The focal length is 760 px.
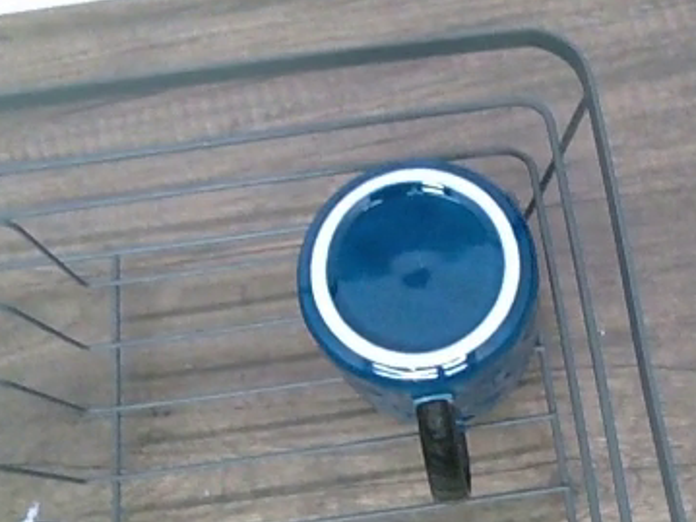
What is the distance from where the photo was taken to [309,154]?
399 mm

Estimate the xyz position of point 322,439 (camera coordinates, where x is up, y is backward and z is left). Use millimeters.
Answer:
(-82, -345, 11)

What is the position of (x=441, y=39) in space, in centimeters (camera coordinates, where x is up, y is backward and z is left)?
(8.1, -27.9, -3.4)

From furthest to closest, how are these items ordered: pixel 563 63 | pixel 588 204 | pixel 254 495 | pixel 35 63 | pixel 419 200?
pixel 35 63, pixel 563 63, pixel 588 204, pixel 254 495, pixel 419 200

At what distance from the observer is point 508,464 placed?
328mm

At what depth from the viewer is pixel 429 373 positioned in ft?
0.788

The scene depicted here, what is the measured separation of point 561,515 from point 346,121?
0.221m

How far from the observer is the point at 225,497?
1.122 feet

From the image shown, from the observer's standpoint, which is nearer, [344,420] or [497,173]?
[344,420]

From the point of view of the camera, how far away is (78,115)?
1.402ft

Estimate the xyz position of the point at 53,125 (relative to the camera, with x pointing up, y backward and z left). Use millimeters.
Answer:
(72, -428, 157)

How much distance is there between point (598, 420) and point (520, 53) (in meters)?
0.198

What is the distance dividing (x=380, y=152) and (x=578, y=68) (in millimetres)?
140

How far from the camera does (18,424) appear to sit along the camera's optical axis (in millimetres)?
369

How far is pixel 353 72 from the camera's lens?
41.4 centimetres

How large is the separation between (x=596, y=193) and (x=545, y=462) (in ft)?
0.444

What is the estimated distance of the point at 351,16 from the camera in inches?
16.81

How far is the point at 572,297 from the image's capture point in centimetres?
35.1

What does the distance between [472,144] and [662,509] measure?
7.79 inches

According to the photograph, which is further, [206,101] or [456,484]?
[206,101]

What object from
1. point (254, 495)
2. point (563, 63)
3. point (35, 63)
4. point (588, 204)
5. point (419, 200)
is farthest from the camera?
point (35, 63)

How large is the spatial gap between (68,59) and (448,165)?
0.275m

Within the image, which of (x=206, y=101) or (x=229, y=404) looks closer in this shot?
(x=229, y=404)
